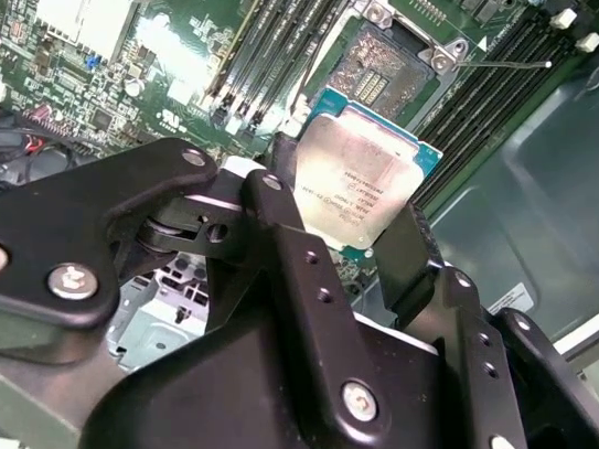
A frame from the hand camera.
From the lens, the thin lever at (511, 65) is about 244 mm away.
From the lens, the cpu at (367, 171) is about 147 mm away.
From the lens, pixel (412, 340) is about 97 mm away.
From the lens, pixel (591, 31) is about 225 mm away.
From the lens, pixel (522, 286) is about 204 mm away.
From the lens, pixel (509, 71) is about 247 mm away.
